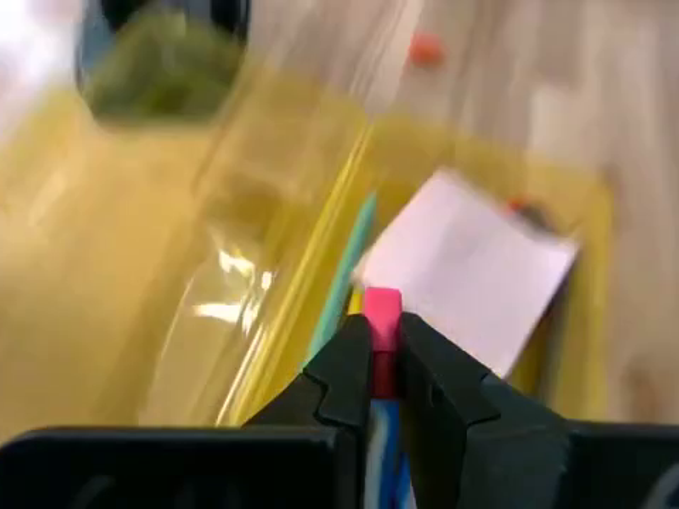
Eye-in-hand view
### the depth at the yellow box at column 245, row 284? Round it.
It's roughly 9 inches from the lens.

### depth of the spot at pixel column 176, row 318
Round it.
9 inches.

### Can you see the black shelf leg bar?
No

